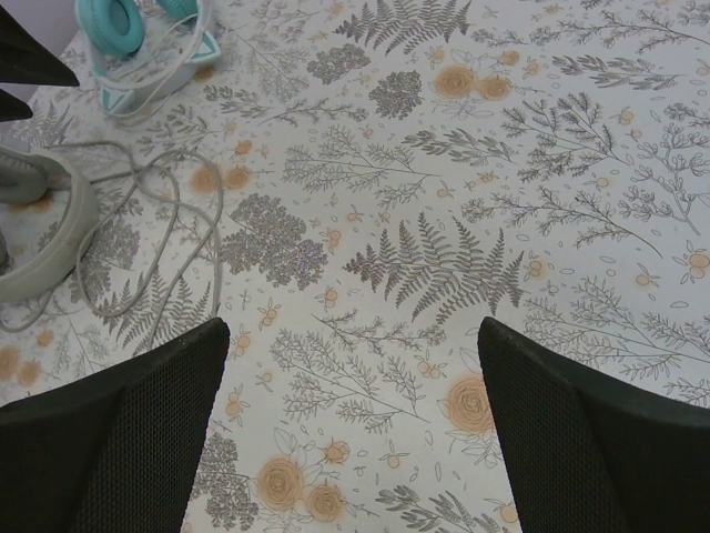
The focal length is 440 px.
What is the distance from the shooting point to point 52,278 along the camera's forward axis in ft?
1.579

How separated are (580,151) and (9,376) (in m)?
0.628

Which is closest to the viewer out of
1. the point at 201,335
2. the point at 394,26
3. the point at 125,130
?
the point at 201,335

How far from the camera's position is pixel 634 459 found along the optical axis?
2.55 inches

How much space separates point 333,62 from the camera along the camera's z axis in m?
0.498

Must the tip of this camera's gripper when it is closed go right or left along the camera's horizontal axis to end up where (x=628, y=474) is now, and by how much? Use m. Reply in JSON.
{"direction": "right", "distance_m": 0.043}

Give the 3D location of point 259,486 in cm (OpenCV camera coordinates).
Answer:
(-8.1, 18.0, 36.2)

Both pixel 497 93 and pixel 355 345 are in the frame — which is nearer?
pixel 355 345

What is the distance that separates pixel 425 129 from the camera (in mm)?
434

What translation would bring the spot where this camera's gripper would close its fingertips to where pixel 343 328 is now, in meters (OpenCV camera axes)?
(-0.009, 0.031, 0.239)

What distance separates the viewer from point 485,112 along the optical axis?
1.384 ft

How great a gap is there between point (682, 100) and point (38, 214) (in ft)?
2.342

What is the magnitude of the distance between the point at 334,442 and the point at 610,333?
23.3cm

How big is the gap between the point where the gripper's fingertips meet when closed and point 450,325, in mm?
231

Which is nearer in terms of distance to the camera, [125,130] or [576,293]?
[576,293]

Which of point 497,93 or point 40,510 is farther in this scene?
point 497,93

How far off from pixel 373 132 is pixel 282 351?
238mm

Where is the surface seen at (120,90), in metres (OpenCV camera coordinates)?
(-0.294, -0.226, 0.540)

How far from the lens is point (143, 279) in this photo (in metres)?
0.467

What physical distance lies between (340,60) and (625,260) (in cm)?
36.2

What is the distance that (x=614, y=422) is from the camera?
7.0 centimetres

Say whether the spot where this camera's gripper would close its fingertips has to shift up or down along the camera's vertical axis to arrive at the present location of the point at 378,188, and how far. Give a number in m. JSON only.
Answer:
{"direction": "up", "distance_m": 0.100}

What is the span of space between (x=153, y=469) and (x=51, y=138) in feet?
2.178

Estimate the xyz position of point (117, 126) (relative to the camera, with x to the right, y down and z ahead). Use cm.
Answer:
(-31.2, -19.0, 56.5)

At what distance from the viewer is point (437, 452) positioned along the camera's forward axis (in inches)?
13.17

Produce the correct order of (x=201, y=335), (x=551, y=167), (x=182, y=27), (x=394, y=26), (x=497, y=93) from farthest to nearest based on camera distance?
(x=182, y=27) → (x=394, y=26) → (x=497, y=93) → (x=551, y=167) → (x=201, y=335)

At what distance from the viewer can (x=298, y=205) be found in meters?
0.444
